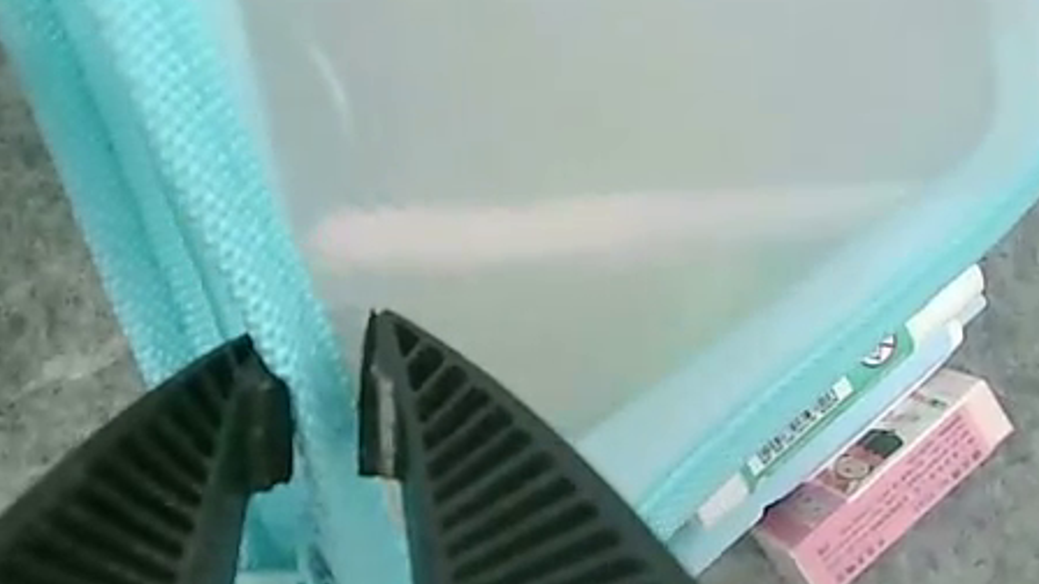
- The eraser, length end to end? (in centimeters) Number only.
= 6.1
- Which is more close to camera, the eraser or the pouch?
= pouch
